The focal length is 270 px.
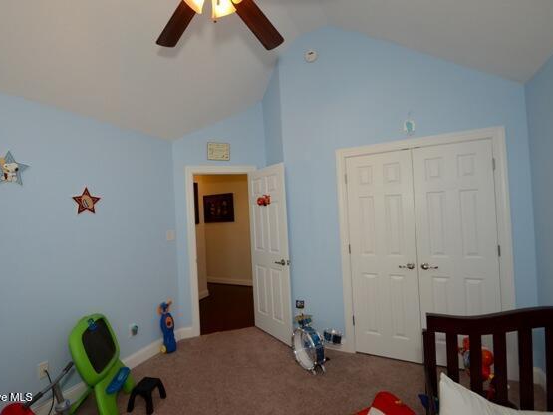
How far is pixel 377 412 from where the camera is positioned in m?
1.24

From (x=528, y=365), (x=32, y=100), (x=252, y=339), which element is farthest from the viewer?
(x=252, y=339)

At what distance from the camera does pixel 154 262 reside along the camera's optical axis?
110 inches

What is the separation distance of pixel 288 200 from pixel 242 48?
5.09 feet

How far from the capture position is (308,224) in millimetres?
2826

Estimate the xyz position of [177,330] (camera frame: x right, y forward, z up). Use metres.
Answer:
(-1.16, 3.03, -1.43)

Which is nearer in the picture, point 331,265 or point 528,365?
point 528,365

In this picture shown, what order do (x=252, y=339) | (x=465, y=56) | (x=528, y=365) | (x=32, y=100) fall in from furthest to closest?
(x=252, y=339) > (x=465, y=56) > (x=32, y=100) > (x=528, y=365)

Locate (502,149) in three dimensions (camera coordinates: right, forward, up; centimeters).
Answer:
(179, 220, 46)

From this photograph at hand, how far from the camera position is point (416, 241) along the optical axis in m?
2.45

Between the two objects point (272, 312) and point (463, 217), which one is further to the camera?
point (272, 312)

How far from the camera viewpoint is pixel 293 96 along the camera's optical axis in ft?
9.35

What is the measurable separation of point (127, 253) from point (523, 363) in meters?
2.87

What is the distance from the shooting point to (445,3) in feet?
5.99

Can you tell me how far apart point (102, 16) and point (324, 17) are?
1.96 meters

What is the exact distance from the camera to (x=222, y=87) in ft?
9.18

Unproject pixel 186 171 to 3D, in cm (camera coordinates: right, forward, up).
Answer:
(-108, 311, 43)

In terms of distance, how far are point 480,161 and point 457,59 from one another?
859 millimetres

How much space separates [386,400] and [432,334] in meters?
0.42

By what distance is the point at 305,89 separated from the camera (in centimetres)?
281

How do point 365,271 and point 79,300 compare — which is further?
point 365,271

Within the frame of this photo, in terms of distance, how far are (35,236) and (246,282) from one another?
3815mm

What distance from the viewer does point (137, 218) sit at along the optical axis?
263cm
